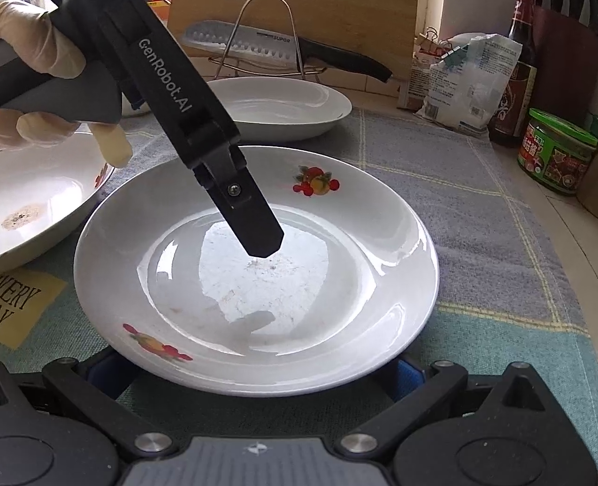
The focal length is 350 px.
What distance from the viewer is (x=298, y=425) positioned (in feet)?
0.406

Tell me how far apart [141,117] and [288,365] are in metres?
0.355

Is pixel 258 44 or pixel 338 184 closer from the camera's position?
pixel 338 184

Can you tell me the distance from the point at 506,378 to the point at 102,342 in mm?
160

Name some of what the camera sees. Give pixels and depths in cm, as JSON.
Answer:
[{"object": "rack", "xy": [291, 35], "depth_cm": 40.1}, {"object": "stained dish", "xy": [16, 215], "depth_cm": 19.8}]

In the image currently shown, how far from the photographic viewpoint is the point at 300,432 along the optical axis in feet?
0.399

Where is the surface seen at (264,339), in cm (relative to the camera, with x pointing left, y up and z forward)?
(1.4, -4.0, 14.0)

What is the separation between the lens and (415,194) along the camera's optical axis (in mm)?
274

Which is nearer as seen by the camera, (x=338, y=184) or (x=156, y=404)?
(x=156, y=404)

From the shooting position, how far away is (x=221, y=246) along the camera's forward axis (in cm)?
18.5

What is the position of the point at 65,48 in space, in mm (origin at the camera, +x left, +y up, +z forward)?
(98, 88, 110)

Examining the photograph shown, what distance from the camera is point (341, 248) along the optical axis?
0.644 ft

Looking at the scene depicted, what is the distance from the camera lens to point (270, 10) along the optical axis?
0.399 metres

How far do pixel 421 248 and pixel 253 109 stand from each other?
29.3cm

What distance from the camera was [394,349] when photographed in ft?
0.357

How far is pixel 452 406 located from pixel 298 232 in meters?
0.144

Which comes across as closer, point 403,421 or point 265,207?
point 403,421

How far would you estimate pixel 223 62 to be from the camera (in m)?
0.436
